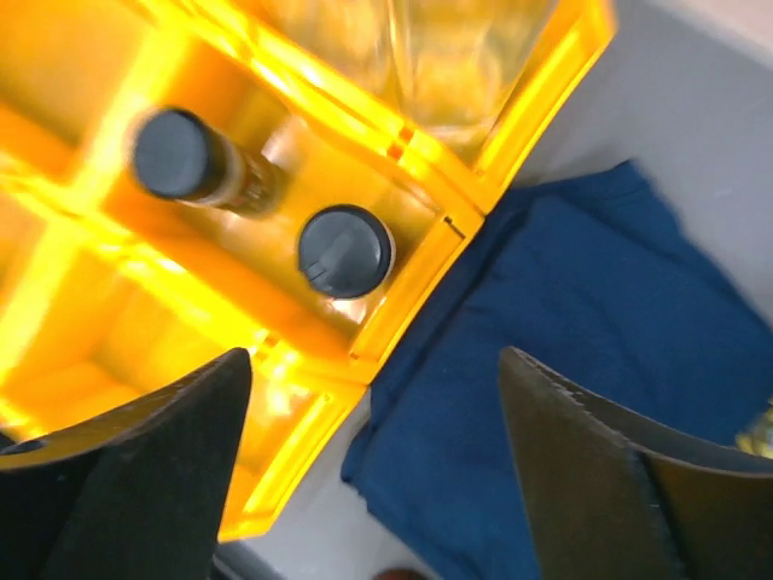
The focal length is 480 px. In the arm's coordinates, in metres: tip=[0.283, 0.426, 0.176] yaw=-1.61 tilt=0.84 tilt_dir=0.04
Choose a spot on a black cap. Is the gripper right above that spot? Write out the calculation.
Black cap: pixel (344, 247)
Where the gripper would land: (396, 320)
Error right in the picture ≈ -0.018 m
Error up in the picture ≈ 0.038 m
Picture right, in the arm's axes = (cos(yaw), sin(yaw)) = (cos(-1.61), sin(-1.61)) = (-0.039, -0.999)
Picture up, in the arm's axes = (-sin(yaw), cos(yaw)) = (0.999, -0.039)
Move = error right · picture right + error up · picture up = -0.018 · (-0.039, -0.999) + 0.038 · (0.999, -0.039) = (0.039, 0.016) m
Target = tip + move = (0.283, 0.426) + (0.039, 0.016) = (0.322, 0.442) m
Distance to move = √(0.039² + 0.016²) = 0.042 m
Lined up (within 0.02 m)? 0.042 ≥ 0.02, so no
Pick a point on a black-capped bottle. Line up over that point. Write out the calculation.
Black-capped bottle: pixel (184, 162)
Where the gripper would land: (396, 320)
Error right in the picture ≈ -0.088 m
Error up in the picture ≈ 0.074 m
Picture right, in the arm's axes = (cos(yaw), sin(yaw)) = (cos(-1.61), sin(-1.61)) = (-0.039, -0.999)
Picture up, in the arm's axes = (-sin(yaw), cos(yaw)) = (0.999, -0.039)
Move = error right · picture right + error up · picture up = -0.088 · (-0.039, -0.999) + 0.074 · (0.999, -0.039) = (0.077, 0.085) m
Target = tip + move = (0.283, 0.426) + (0.077, 0.085) = (0.360, 0.511) m
Distance to move = √(0.077² + 0.085²) = 0.115 m
Lined up to begin with (within 0.02 m)? 0.115 ≥ 0.02, so no
